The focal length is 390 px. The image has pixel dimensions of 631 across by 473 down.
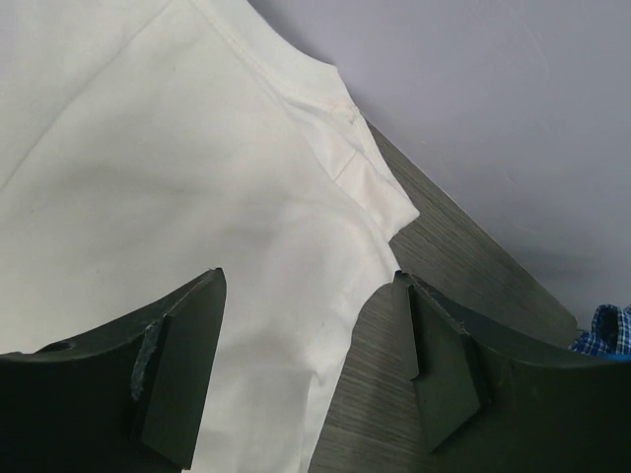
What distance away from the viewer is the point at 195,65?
20.6 cm

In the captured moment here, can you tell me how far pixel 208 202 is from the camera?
0.207 metres

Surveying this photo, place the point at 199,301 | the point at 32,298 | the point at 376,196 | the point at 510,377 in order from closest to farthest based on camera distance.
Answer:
1. the point at 510,377
2. the point at 199,301
3. the point at 32,298
4. the point at 376,196

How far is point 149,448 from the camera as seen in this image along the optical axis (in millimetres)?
85

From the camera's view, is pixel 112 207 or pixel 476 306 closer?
pixel 112 207

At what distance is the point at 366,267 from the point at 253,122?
0.120 m

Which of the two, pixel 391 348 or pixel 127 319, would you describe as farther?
pixel 391 348

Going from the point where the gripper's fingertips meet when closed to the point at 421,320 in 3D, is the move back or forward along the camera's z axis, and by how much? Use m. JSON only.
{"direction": "back", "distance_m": 0.028}

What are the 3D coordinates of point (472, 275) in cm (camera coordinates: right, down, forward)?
(13.8, 3.5, 34.2)

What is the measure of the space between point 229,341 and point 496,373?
16.5 centimetres

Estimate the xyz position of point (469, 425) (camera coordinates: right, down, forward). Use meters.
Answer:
(0.033, 0.041, 0.083)

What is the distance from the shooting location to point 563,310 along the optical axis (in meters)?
0.436

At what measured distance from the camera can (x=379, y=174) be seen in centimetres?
26.0

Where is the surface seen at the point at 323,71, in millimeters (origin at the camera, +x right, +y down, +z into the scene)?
(4, -107, 250)

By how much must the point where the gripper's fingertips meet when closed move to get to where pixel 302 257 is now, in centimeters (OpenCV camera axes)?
(-0.6, -0.5, 9.0)

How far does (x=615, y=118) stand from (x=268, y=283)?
207mm

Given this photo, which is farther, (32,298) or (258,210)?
(258,210)

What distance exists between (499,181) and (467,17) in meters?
0.137

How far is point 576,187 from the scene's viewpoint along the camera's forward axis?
258 mm

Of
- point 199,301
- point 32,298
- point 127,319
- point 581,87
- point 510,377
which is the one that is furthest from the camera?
point 581,87

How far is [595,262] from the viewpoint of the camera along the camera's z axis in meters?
0.330

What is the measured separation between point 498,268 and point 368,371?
181 millimetres

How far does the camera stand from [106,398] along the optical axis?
68 mm

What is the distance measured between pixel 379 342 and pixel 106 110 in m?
0.218

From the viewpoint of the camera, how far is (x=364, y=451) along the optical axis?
0.262 m

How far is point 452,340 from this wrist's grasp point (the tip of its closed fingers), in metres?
0.066

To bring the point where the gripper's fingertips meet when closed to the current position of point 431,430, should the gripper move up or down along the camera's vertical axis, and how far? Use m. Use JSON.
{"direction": "down", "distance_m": 0.038}
